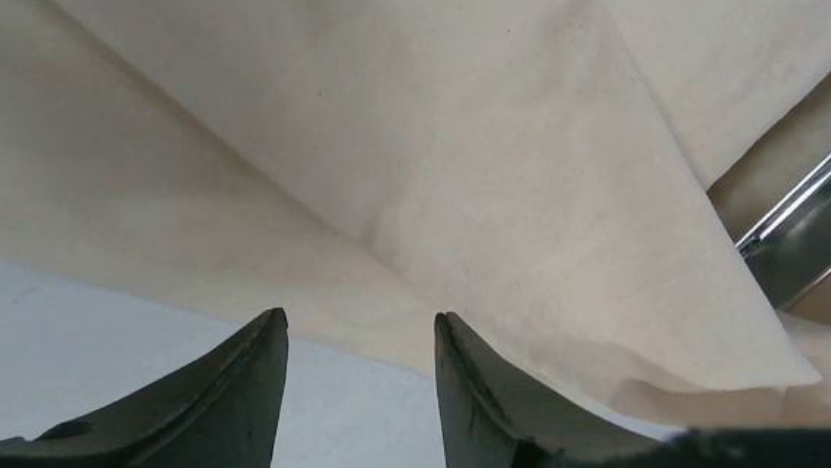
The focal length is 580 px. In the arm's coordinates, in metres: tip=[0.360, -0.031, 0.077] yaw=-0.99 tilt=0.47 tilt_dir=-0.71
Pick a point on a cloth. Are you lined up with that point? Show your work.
Cloth: pixel (505, 90)
Spot straight below the gripper: (290, 194)
Gap right in the image ≈ 0.078 m
Gap up in the image ≈ 0.021 m
Image right, in the arm's axes = (cos(yaw), sin(yaw)) = (cos(-0.99), sin(-0.99)) = (0.549, -0.836)
Image up, in the arm's axes = (-sin(yaw), cos(yaw)) = (0.836, 0.549)
Move = gap right × image right + gap up × image up = 0.078 × (0.549, -0.836) + 0.021 × (0.836, 0.549) = (0.060, -0.054) m
Goal = tip + move = (0.360, -0.031) + (0.060, -0.054) = (0.420, -0.085) m
Length of the move = √(0.060² + (-0.054)²) = 0.081 m
Lined up (within 0.02 m)? 0.081 ≥ 0.02, so no
